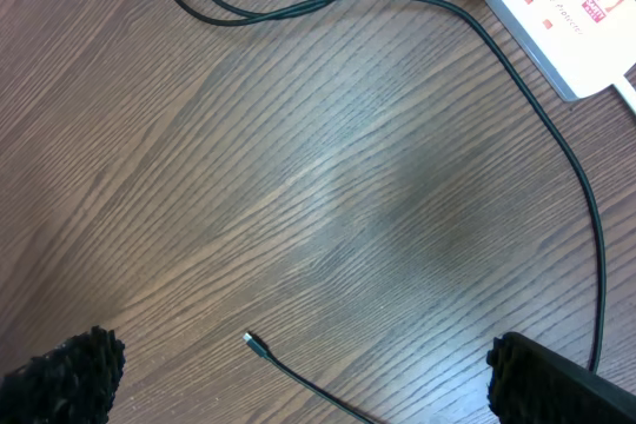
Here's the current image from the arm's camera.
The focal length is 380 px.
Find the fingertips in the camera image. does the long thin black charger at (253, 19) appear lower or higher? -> The long thin black charger at (253, 19) is higher in the camera image.
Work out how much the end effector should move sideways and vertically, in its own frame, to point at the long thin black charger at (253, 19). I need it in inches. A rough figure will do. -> In the end effector's frame, pointing the fingers straight at the long thin black charger at (253, 19) calls for a shift of 2 in to the left and 3 in up.
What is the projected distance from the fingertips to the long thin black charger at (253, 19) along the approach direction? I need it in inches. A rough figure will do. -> Along the gripper's pointing direction, the long thin black charger at (253, 19) lies ahead of the fingertips by 11 in.
